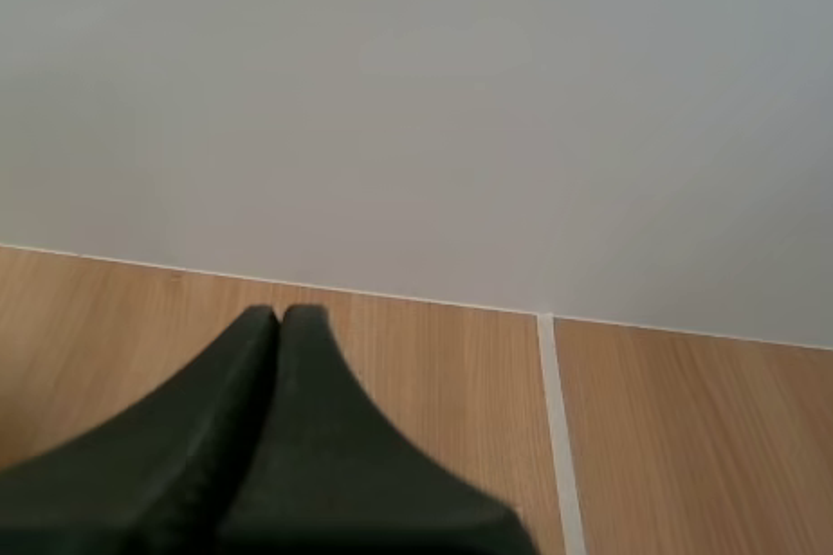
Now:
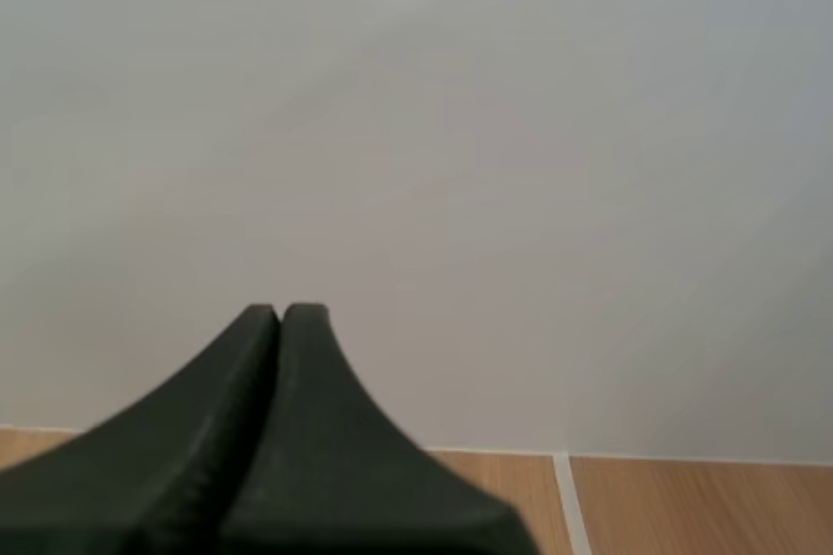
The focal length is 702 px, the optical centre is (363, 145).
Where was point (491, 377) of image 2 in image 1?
[486, 234]
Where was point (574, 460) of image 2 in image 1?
[557, 321]
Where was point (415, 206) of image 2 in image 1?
[428, 44]
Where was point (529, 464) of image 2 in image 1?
[512, 321]
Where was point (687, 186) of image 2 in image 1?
[730, 49]
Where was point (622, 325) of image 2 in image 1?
[630, 193]
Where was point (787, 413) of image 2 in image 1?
[779, 296]
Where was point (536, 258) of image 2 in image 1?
[551, 114]
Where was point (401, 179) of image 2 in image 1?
[416, 12]
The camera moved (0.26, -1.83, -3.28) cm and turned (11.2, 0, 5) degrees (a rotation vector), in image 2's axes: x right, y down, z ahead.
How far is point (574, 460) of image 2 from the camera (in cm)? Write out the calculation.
In image 1: (557, 321)
Lens distortion: small
Corrected for the turn = (557, 321) rotated by (-11.2, 0, -5) degrees = (592, 457)
Parallax in x = 592 − 574 = 18 px
Pixels from centre = 592 − 363 = 229 px
Depth = (focal length × move right − pixels from centre × move ahead) / parallax = (702 × 0.26 − 229 × (-3.28)) / 18 = (182.52 − (-751.12)) / 18 = 933.64 / 18 = 51.9 cm
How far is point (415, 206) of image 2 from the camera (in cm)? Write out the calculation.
In image 1: (428, 44)
Lens distortion: small
Corrected for the turn = (428, 44) rotated by (-11.2, 0, -5) degrees = (424, 177)
Parallax in y = 177 − 206 = -29 px
Pixels from centre = 177 − 145 = 32 px
Depth = (focal length × move down − pixels from centre × move ahead) / parallax = (702 × (-1.83) − 32 × (-3.28)) / (-29) = (-1284.66 − (-104.96)) / (-29) = -1179.7 / (-29) = 40.7 cm
